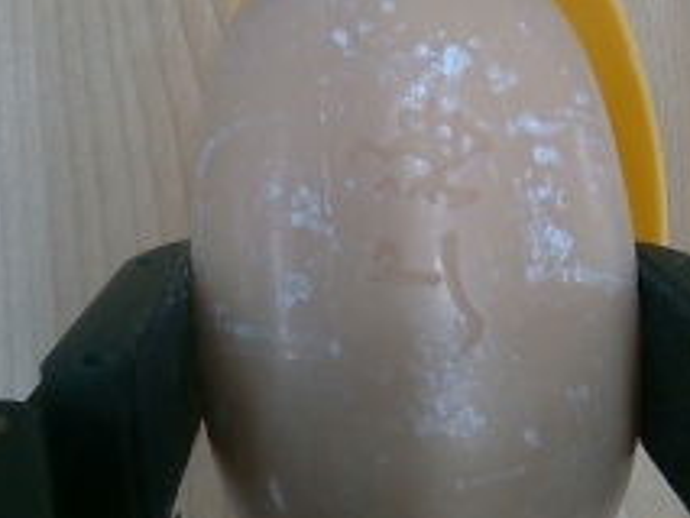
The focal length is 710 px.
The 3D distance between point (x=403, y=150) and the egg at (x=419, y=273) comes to 14 mm.
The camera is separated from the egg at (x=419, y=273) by 75 mm.
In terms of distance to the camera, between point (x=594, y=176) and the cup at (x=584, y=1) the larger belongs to the cup at (x=584, y=1).
